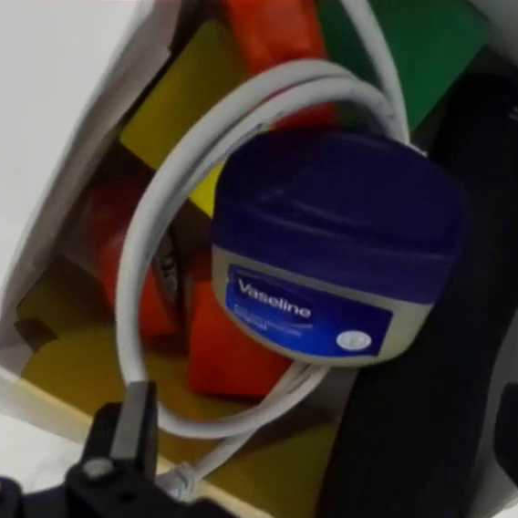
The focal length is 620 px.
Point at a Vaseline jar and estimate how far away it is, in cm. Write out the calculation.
Location: (338, 247)
Edges: (211, 229), (455, 266)
Apparent span = sqrt((455 - 211)^2 + (266 - 229)^2) = 247 px
Actual span ≈ 6.7 cm
Distance = focal length * actual span / apparent span = 620 * 6.7 / 247 = 16.8 cm
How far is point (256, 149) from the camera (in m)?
0.174
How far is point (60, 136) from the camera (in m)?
0.264
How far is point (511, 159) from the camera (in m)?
0.223
